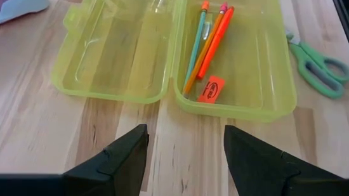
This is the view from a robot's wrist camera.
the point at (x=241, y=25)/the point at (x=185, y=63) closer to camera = The point at (x=185, y=63).
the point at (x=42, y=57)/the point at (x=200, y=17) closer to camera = The point at (x=42, y=57).
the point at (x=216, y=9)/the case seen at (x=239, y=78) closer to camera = The case seen at (x=239, y=78).
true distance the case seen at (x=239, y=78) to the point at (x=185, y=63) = 3.1 in.
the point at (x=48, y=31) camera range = 11.1 in.
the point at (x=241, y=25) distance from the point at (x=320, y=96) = 6.3 in.
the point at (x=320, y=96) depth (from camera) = 11.8 in.
